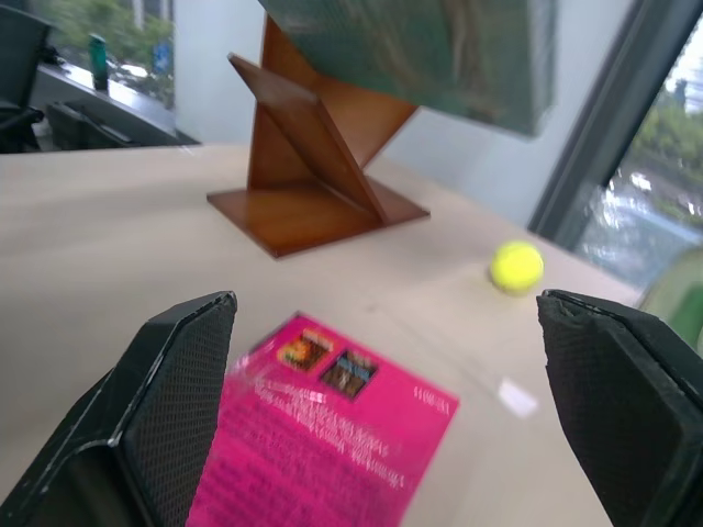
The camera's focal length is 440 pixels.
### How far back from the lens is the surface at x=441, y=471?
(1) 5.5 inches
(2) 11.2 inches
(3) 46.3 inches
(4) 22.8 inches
(2)

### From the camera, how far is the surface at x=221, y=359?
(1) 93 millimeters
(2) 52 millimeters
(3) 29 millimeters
(1)

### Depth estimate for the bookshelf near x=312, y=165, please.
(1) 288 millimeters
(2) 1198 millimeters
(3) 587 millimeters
(3)

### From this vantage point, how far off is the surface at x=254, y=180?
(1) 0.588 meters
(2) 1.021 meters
(1)

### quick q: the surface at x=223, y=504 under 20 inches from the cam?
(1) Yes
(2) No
(1)

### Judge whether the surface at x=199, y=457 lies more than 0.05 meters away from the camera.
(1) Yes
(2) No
(1)

